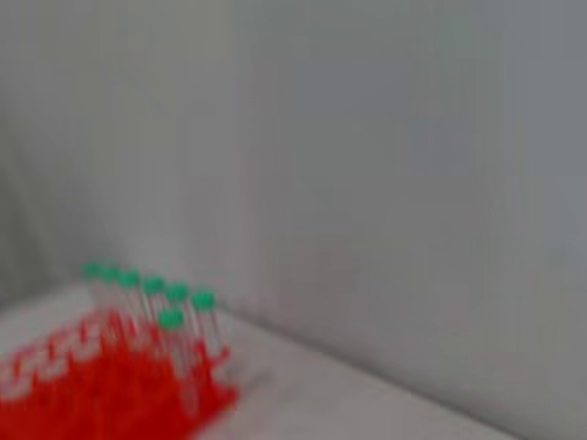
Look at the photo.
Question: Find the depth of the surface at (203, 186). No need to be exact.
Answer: 26 in or so.

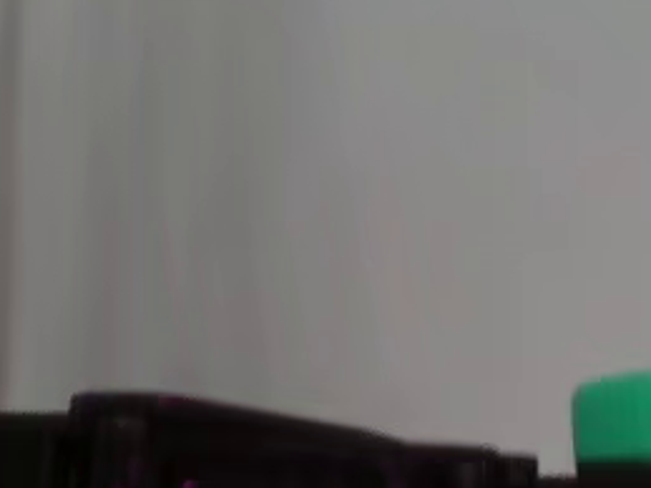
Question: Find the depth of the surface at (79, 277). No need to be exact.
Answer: 52 in or so.

